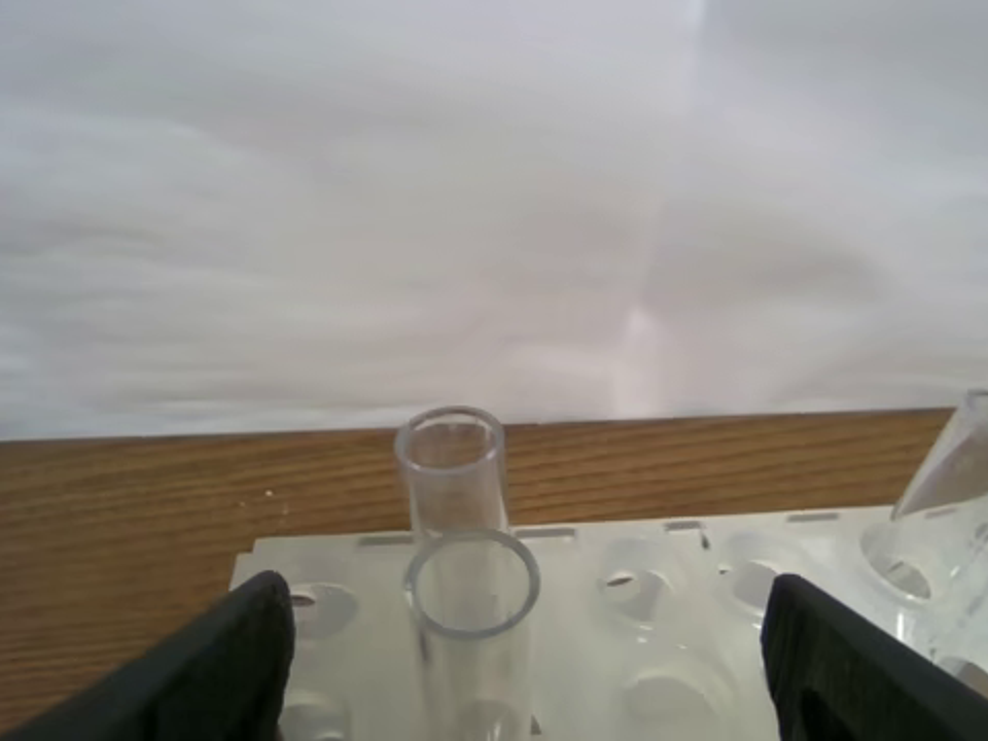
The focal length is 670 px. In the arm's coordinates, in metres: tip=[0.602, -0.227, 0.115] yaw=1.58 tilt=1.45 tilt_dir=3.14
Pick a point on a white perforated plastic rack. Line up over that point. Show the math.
White perforated plastic rack: pixel (653, 583)
Going straight down, the gripper lands at: (511, 732)
Error right in the picture: about 0.026 m
Error up in the picture: about 0.029 m
Picture right, in the arm's axes = (cos(yaw), sin(yaw)) = (cos(1.58), sin(1.58)) = (-0.009, 1.000)
Picture up, in the arm's axes = (-sin(yaw), cos(yaw)) = (-1.000, -0.009)
Move = error right * picture right + error up * picture up = 0.026 * (-0.009, 1.000) + 0.029 * (-1.000, -0.009) = (-0.029, 0.026) m
Target = tip + move = (0.602, -0.227) + (-0.029, 0.026) = (0.573, -0.201) m
Length of the move = sqrt((-0.029)^2 + 0.026^2) = 0.039 m
Lined up before moving (within 0.02 m)? 0.039 >= 0.02, so no
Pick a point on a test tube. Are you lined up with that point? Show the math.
Test tube: pixel (480, 665)
Going straight down, the gripper lands at: (511, 732)
Error right in the picture: about -0.007 m
Error up in the picture: about 0.010 m
Picture right, in the arm's axes = (cos(yaw), sin(yaw)) = (cos(1.58), sin(1.58)) = (-0.009, 1.000)
Picture up, in the arm's axes = (-sin(yaw), cos(yaw)) = (-1.000, -0.009)
Move = error right * picture right + error up * picture up = -0.007 * (-0.009, 1.000) + 0.010 * (-1.000, -0.009) = (-0.010, -0.007) m
Target = tip + move = (0.602, -0.227) + (-0.010, -0.007) = (0.592, -0.234) m
Length of the move = sqrt((-0.010)^2 + (-0.007)^2) = 0.012 m
Lined up (within 0.02 m)? 0.012 < 0.02, so yes
